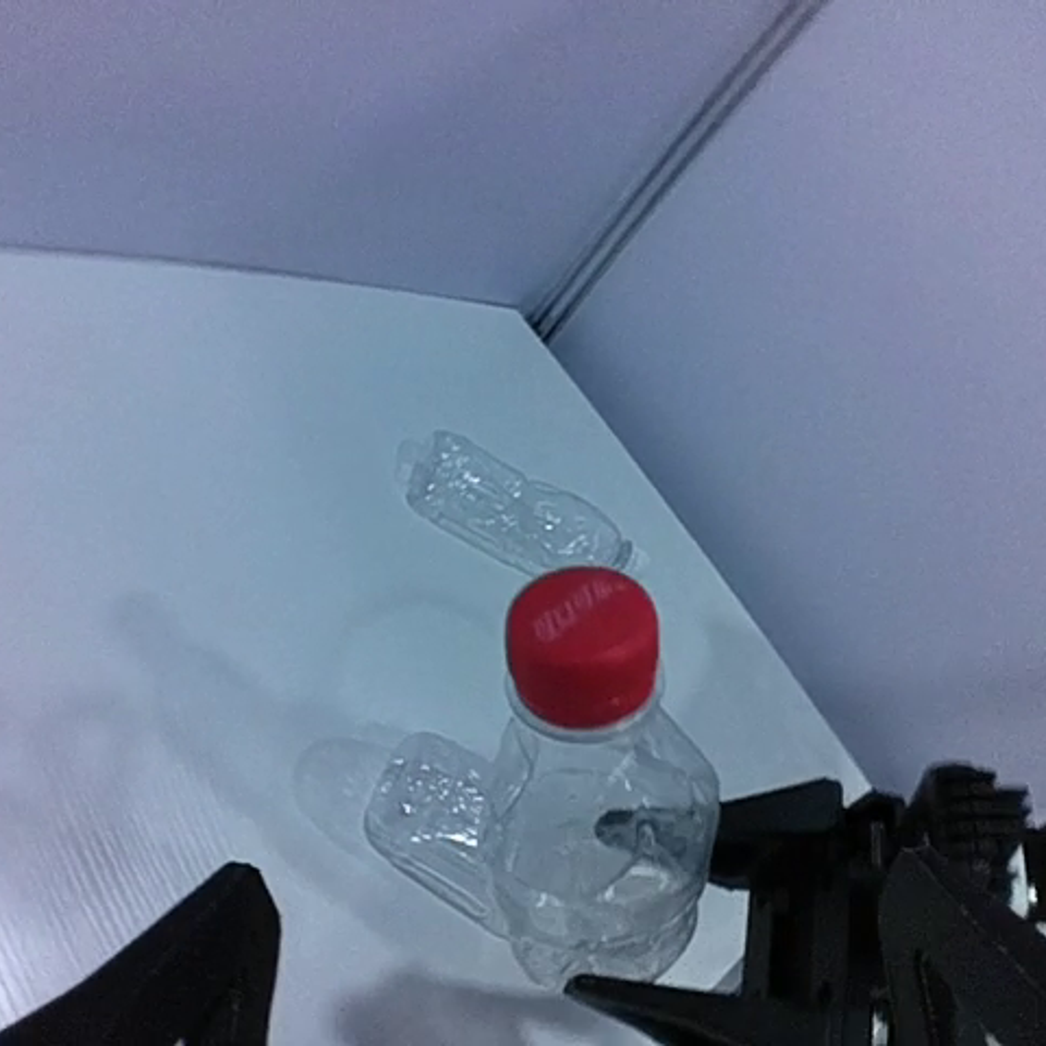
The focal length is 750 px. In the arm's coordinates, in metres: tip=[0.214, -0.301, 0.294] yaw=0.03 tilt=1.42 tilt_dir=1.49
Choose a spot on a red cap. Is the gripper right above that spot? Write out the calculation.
Red cap: pixel (580, 626)
Where the gripper would land: below the picture
Offset right in the picture ≈ 0.011 m
Offset up in the picture ≈ 0.063 m
Picture right, in the arm's axes = (cos(yaw), sin(yaw)) = (cos(0.03), sin(0.03)) = (1.000, 0.030)
Picture up, in the arm's axes = (-sin(yaw), cos(yaw)) = (-0.030, 1.000)
Move = offset right · picture right + offset up · picture up = 0.011 · (1.000, 0.030) + 0.063 · (-0.030, 1.000) = (0.009, 0.063) m
Goal = tip + move = (0.214, -0.301) + (0.009, 0.063) = (0.223, -0.238) m
Length of the move = √(0.009² + 0.063²) = 0.064 m
Lined up (within 0.02 m)? 0.064 ≥ 0.02, so no
